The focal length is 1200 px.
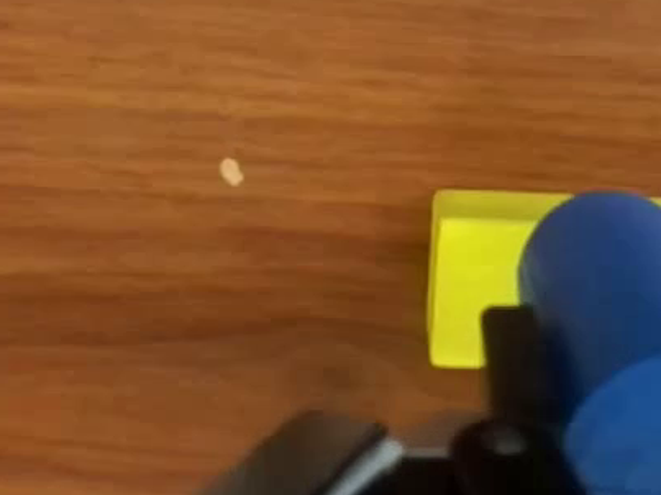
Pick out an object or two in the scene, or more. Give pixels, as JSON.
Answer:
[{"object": "rectangle", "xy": [476, 282]}]

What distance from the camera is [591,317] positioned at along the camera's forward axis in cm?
15.7

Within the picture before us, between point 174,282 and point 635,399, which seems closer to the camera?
point 635,399

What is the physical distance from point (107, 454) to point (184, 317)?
0.117ft

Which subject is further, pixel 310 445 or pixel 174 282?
pixel 174 282

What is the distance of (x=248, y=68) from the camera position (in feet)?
0.802

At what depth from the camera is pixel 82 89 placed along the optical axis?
0.248 metres

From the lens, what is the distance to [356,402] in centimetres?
25.9

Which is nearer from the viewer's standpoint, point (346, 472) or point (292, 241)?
point (346, 472)

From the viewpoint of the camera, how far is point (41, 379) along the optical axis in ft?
0.862

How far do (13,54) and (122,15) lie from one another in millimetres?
23

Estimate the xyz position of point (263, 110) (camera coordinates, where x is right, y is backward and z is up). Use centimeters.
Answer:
(-1.3, -24.6, 2.8)

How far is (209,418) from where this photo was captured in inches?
10.33

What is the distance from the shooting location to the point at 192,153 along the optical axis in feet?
0.818

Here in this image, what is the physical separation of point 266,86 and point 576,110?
6.3cm

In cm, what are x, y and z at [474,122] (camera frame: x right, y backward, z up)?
(3.0, -24.4, 2.6)

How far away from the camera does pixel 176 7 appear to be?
243mm

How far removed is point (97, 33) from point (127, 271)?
0.160ft
